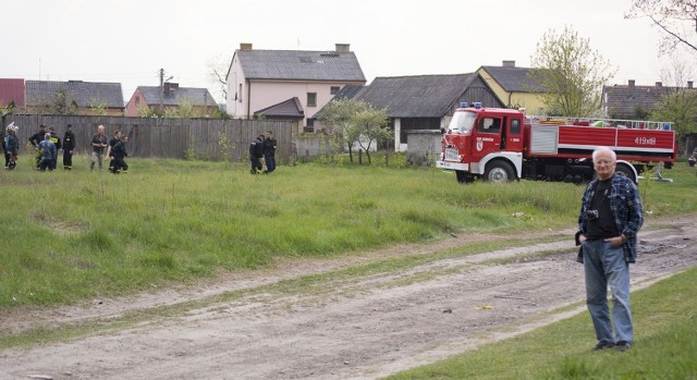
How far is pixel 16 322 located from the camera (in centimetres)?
1196

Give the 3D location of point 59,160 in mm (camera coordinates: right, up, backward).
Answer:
(-11512, 1171, -38938)

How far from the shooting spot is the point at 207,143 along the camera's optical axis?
155ft

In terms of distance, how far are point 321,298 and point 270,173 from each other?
2179cm

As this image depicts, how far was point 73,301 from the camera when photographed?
1342 centimetres

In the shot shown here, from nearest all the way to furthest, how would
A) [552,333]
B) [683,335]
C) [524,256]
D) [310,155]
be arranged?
[683,335]
[552,333]
[524,256]
[310,155]

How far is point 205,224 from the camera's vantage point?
727 inches

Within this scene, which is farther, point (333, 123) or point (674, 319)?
point (333, 123)

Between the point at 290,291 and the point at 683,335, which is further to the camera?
the point at 290,291

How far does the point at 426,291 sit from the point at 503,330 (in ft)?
10.0

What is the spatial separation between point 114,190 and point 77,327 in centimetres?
1170

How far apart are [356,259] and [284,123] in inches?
1167

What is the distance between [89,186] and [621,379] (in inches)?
731

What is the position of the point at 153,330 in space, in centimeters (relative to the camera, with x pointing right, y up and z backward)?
(-232, -167, -1159)

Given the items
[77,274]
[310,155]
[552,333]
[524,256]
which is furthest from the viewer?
[310,155]

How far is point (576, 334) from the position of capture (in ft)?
35.4

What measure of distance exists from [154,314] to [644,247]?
11.8 meters

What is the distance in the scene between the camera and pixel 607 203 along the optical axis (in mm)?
9312

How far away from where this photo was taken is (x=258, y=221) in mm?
19484

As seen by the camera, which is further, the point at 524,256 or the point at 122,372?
the point at 524,256

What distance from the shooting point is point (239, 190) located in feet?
86.2

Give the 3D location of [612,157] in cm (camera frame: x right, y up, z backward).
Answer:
(249, 31, -923)

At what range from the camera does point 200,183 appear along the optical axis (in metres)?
27.6
